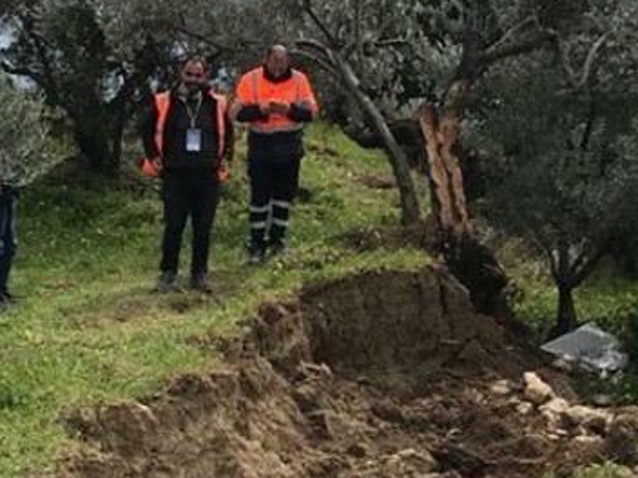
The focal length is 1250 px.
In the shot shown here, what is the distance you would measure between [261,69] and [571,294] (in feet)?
17.6

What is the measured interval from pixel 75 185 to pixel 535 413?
992 centimetres

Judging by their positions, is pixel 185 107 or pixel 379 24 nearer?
pixel 185 107

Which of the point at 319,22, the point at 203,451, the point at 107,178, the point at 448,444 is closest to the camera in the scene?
the point at 203,451

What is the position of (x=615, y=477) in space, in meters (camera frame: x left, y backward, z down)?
(-1.81, -7.59, 1.46)

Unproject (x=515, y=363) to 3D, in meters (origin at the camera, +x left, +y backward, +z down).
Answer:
(-1.89, -11.99, 1.20)

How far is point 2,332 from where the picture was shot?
9460mm

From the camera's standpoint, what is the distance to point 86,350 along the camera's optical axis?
8473mm

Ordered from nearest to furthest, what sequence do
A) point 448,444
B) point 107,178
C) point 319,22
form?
1. point 448,444
2. point 319,22
3. point 107,178

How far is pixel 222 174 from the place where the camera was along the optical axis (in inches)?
440

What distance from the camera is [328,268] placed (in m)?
11.5

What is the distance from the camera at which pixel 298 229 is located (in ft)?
52.2

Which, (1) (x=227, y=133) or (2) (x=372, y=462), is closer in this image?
(2) (x=372, y=462)

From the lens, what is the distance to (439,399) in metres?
10.8

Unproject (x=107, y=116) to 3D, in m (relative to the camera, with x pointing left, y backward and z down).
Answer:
(3.05, -18.04, -1.76)

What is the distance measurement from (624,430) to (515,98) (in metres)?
6.71

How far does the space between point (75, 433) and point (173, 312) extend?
349 centimetres

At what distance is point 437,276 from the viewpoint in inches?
472

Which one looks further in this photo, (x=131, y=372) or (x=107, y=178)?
(x=107, y=178)

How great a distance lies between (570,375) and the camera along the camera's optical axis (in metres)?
12.3

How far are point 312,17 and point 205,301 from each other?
4587 millimetres

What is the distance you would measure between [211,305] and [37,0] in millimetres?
8684

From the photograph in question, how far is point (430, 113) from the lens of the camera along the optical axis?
13239 mm
